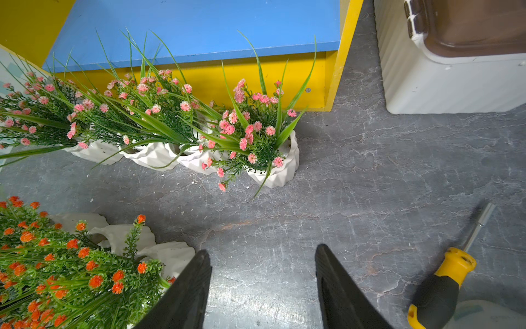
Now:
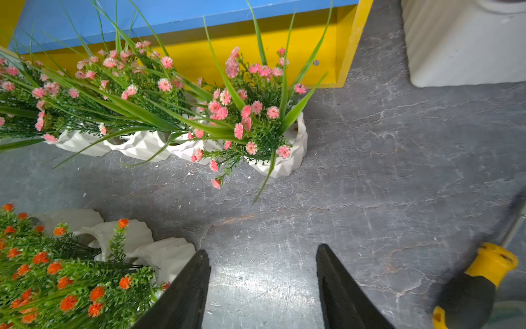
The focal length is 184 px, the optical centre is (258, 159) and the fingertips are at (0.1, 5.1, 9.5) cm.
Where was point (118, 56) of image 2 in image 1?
[146, 81]
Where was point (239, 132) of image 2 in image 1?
[243, 145]
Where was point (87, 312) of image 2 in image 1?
[111, 290]
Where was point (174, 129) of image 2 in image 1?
[184, 142]
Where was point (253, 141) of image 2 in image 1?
[254, 152]
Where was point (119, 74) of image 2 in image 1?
[146, 95]
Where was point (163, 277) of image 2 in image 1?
[168, 273]
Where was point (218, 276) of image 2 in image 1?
[216, 279]
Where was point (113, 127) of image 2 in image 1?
[133, 138]
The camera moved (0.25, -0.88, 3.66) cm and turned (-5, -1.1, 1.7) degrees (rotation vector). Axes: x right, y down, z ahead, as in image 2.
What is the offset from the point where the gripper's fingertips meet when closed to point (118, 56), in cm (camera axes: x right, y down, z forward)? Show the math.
Match in image 1: (146, 81)
Lens distortion: small
Without the rotation = (146, 81) rotated by (5, 1.1, -1.7) degrees = (144, 66)
Shift in x = 144 - 118 = 26 px
Pixels from centre = 144 - 258 = -114 px
Depth = (focal length × move right - pixels from centre × move ahead) / shift = (184 × 0.25 - (-114) × 3.66) / 26 = (46 - (-417.24)) / 26 = 463.24 / 26 = 17.8 cm
Right of the camera ≈ -13.6 cm
Down from the camera ≈ -9.3 cm
From the fingertips = (right, down, depth) - fingertips = (-13.6, -9.3, 17.8) - (0.1, 5.1, 9.5) = (-13.7, -14.4, 8.3) cm
Between the fingers? no
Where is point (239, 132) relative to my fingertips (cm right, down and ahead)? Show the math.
Match in image 1: (243, 145)
Lens distortion: small
Without the rotation = (243, 145) rotated by (5, 1.1, -1.7) degrees = (246, 129)
Shift in x = 246 - 239 = 7 px, too small to triangulate
Estimated depth ≈ 13.4 cm
Right of the camera ≈ -1.4 cm
Down from the camera ≈ -1.8 cm
From the fingertips = (right, down, depth) - fingertips = (-1.4, -1.8, 13.4) - (0.1, 5.1, 9.5) = (-1.5, -6.9, 3.9) cm
Between the fingers? no
